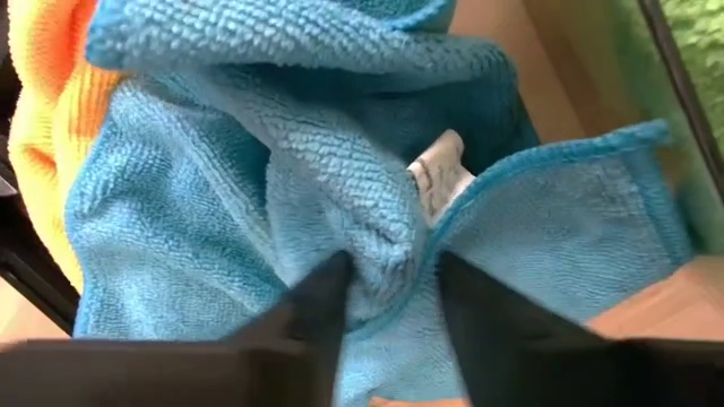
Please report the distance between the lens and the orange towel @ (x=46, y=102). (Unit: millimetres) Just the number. 121
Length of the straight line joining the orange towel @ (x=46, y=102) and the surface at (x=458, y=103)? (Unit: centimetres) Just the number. 13
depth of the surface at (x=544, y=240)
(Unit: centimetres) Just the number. 11
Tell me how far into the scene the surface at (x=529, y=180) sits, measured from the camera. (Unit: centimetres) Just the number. 10
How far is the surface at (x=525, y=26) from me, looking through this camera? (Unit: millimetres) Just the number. 126
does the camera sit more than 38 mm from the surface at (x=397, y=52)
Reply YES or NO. YES
